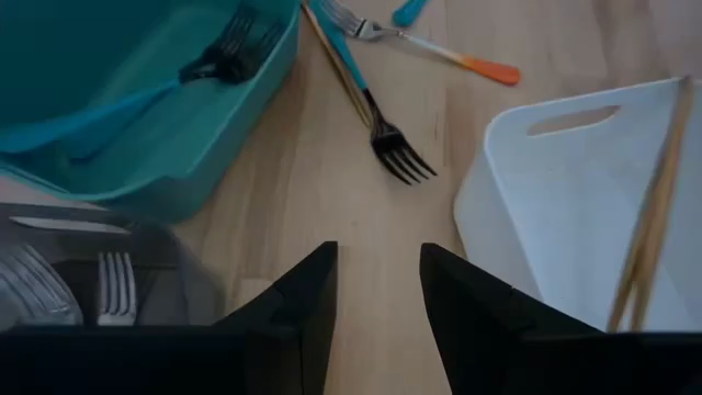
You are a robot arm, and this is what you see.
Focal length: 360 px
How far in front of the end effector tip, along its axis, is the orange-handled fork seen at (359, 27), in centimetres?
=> 23.5
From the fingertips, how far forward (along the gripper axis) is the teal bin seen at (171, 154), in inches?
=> 5.9
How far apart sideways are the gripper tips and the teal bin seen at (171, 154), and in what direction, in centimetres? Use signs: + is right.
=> -13.9
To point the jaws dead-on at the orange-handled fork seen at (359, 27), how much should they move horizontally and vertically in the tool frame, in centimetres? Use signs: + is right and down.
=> (-0.6, -9.1)
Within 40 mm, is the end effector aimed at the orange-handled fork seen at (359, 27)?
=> no
